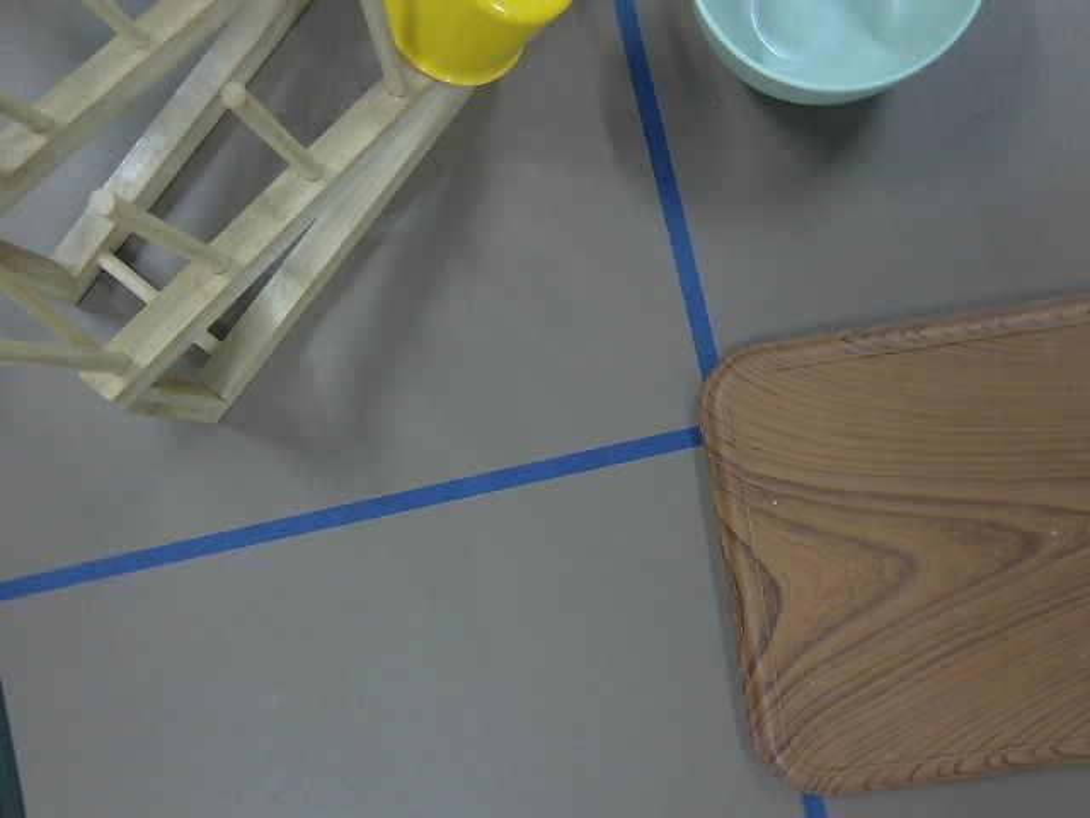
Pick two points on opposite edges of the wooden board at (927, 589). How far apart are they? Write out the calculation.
Actual size ≈ 21.7 cm
Edge pixels: (890, 325), (954, 779)
Size in pixels = √((954 − 890)² + (779 − 325)²) = 458 px
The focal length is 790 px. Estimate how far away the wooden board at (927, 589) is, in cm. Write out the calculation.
Distance = focal length × actual size / size in pixels = 790 × 21.7 / 458 = 37.4 cm
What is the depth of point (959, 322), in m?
0.38
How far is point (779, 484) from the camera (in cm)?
38.4
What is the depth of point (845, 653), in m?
0.38
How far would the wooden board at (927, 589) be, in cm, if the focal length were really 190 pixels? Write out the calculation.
Distance = focal length × actual size / size in pixels = 190 × 21.7 / 458 = 9.0 cm
